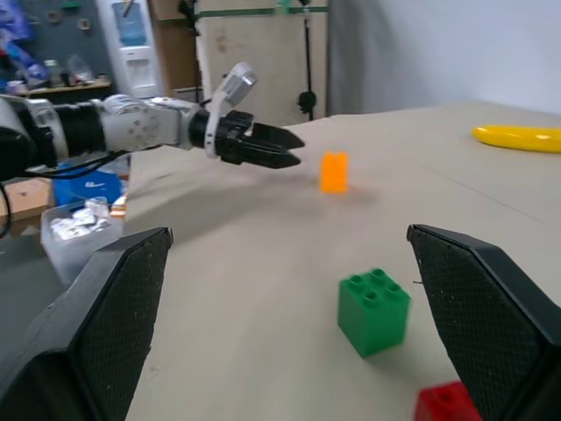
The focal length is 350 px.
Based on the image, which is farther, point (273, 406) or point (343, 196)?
point (343, 196)

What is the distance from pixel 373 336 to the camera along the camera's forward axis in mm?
207

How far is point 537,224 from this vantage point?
0.33 m

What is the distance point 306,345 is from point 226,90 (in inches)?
12.06

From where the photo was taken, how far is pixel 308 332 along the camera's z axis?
232 millimetres

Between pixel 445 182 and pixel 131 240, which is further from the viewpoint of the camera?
pixel 445 182

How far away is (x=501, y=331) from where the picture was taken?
64 millimetres

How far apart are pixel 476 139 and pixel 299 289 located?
18.41 inches

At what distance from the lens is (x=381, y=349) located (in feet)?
0.70

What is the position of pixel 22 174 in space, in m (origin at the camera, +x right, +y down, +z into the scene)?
(-0.245, -0.032, 0.330)

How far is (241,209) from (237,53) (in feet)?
2.35

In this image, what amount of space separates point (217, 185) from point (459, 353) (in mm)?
401

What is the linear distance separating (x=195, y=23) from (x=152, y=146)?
2.375 feet

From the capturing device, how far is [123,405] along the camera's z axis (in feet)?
0.22

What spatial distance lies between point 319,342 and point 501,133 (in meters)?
0.48

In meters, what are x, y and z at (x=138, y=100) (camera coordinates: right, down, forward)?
(-0.159, -0.124, 0.397)

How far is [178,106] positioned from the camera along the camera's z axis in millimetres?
425

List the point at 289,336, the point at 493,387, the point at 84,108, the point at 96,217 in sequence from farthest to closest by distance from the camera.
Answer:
the point at 96,217, the point at 84,108, the point at 289,336, the point at 493,387

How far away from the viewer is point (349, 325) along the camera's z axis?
0.721ft

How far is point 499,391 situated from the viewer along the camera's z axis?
0.213 ft

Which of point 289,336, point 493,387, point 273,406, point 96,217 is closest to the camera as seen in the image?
point 493,387

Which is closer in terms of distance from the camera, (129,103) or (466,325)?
(466,325)

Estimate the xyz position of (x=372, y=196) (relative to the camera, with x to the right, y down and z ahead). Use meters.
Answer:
(0.111, -0.014, 0.402)
